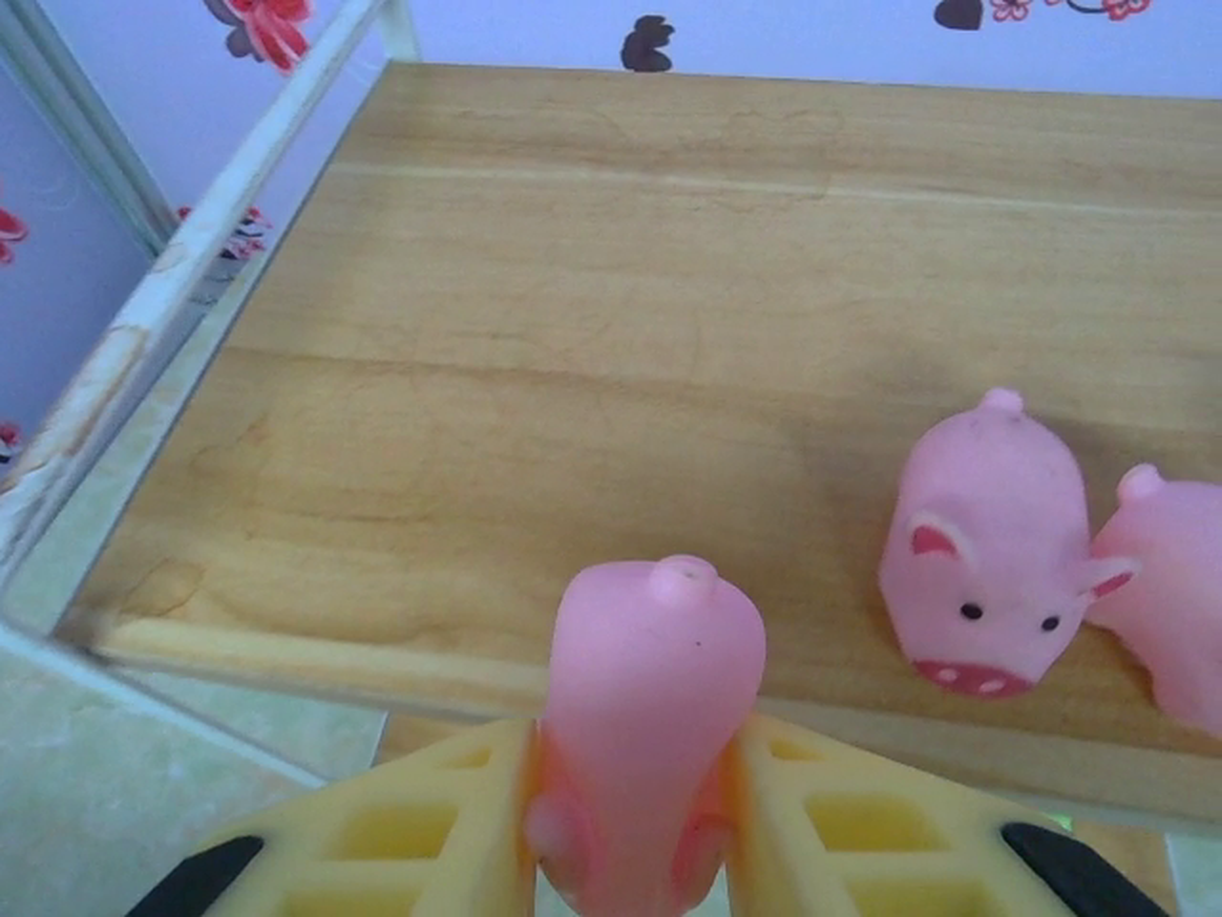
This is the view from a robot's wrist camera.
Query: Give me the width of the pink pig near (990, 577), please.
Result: approximately 4.0 centimeters
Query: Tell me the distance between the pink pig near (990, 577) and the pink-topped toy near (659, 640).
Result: approximately 5.9 centimeters
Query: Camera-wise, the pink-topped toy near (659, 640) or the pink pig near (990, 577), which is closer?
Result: the pink-topped toy
